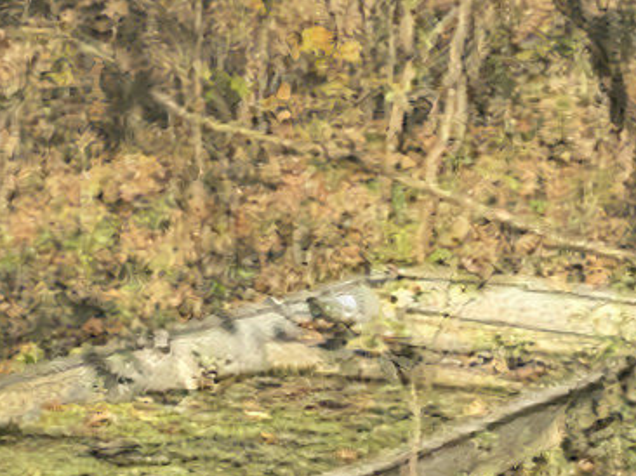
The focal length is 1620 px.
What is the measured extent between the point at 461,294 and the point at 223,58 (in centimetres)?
347

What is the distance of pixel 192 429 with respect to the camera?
780 centimetres

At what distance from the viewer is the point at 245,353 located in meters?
8.84

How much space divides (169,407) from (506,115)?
571cm

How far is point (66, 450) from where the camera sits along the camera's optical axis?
730 cm

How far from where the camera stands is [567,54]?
13660 mm

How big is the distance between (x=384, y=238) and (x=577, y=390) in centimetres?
342

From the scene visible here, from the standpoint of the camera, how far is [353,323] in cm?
958

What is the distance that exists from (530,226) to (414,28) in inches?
248

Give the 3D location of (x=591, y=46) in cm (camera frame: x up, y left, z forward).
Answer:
(150, -214, 1294)

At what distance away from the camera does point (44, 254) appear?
10.2 meters

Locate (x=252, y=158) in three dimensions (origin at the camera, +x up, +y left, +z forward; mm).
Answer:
(588, 487, 12105)

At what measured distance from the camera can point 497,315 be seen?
32.5 feet

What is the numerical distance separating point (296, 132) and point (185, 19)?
123cm

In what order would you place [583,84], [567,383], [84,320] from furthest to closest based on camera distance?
[583,84] → [84,320] → [567,383]

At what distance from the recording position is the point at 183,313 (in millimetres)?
9762

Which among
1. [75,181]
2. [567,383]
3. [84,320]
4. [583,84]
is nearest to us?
[567,383]

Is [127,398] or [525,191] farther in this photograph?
[525,191]

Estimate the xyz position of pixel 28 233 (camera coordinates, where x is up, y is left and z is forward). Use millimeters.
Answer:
(29, 1862, 10366)

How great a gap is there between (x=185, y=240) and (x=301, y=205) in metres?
1.20

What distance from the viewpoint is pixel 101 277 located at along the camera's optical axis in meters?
10.1

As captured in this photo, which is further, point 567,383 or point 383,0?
point 383,0

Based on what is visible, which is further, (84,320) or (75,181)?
(75,181)
